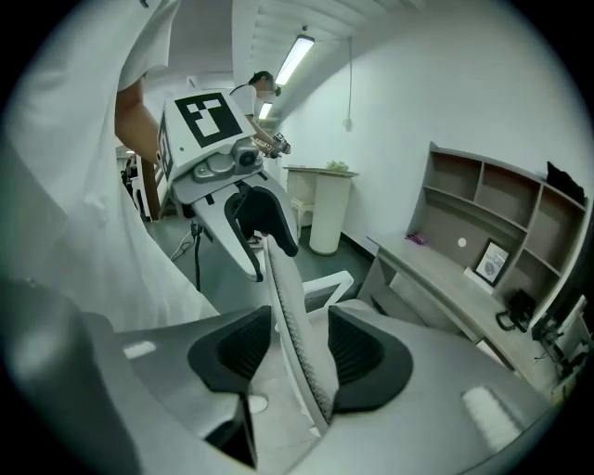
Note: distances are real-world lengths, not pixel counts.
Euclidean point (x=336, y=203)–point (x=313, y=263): 549 millimeters
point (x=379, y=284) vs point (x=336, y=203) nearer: point (x=379, y=284)
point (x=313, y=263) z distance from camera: 1220 millimeters
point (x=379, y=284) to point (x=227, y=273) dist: 1150 millimeters
